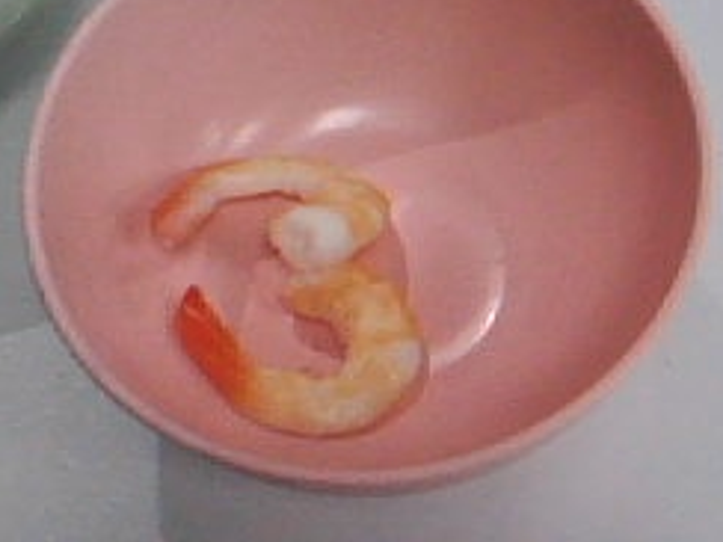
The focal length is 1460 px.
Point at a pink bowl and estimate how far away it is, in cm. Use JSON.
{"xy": [428, 39], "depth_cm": 33.6}
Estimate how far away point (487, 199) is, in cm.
33.6
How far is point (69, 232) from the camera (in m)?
0.294
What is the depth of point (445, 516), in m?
0.316
